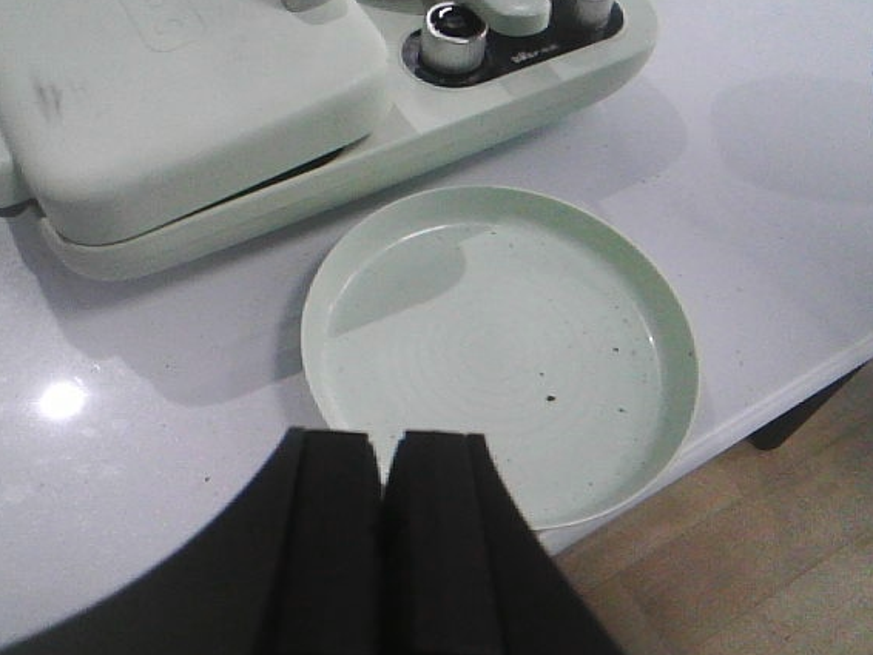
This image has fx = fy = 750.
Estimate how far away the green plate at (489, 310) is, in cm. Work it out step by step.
True span ~ 18.4 cm
Opposite edges: (318, 272), (690, 422)
Apparent span = sqrt((690 - 318)**2 + (422 - 272)**2) = 401 px
Depth = focal length * true span / apparent span = 750 * 18.4 / 401 = 34.4 cm
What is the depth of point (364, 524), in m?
0.09
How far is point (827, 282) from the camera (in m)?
0.41
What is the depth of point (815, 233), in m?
0.42
